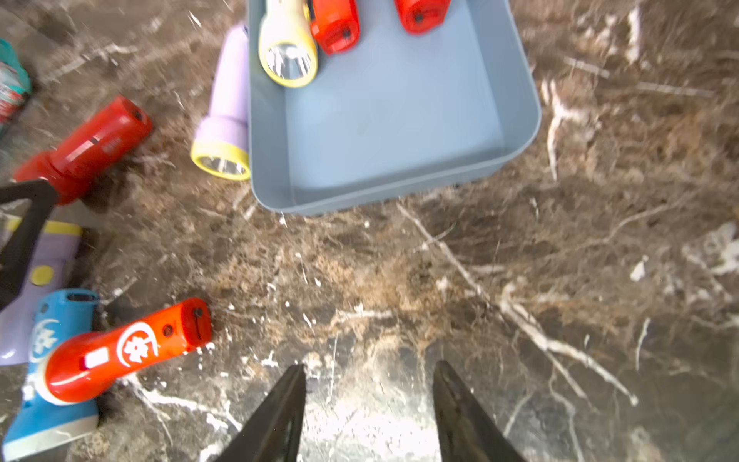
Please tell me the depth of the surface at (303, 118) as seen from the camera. About 0.230 meters
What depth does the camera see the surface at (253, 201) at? About 0.230 meters
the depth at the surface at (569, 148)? About 0.176 meters
